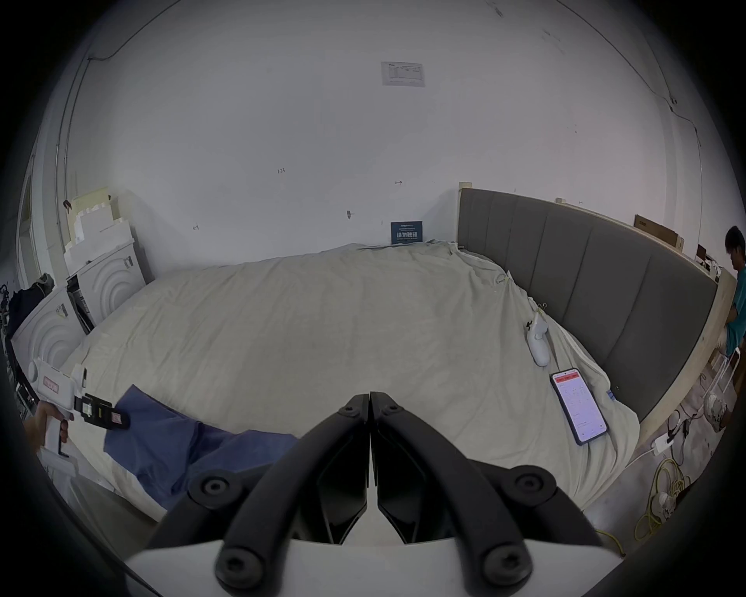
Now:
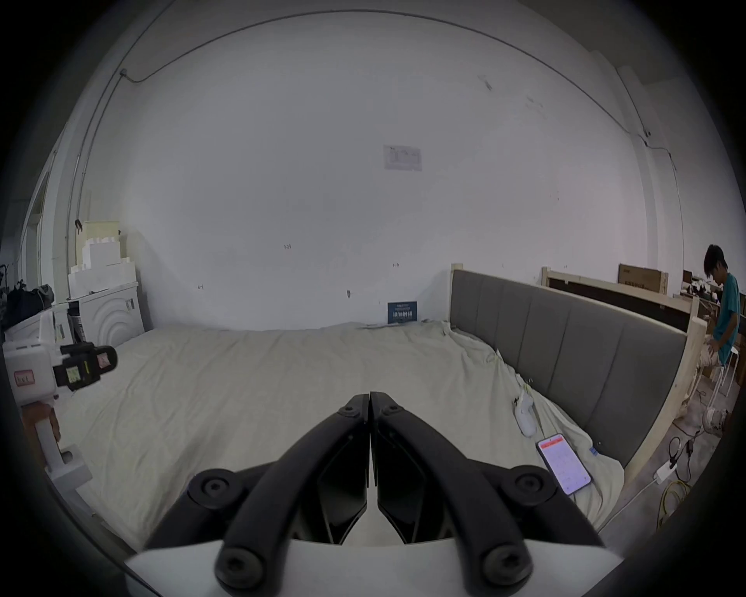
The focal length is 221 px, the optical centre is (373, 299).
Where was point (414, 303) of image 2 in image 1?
[419, 223]
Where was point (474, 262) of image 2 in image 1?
[484, 183]
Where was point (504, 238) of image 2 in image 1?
[517, 162]
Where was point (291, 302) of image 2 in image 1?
[289, 228]
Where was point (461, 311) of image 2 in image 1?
[470, 233]
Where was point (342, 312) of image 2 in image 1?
[343, 234]
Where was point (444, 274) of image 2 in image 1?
[451, 193]
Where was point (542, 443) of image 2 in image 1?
[557, 376]
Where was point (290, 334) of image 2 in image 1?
[288, 260]
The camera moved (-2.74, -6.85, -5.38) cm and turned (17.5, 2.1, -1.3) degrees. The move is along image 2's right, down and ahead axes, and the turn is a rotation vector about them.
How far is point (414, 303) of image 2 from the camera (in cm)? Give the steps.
Same point in image 1: (419, 223)
Lens distortion: small
With the camera's turn undone = (419, 223) rotated by (-17.5, -2.1, 1.3) degrees = (409, 294)
Parallax in y = 294 − 303 = -9 px, too small to triangulate
Depth ≈ 129.5 cm
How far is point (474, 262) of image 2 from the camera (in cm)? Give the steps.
Same point in image 1: (484, 183)
Lens distortion: too large to triangulate
Depth ≈ 128.3 cm
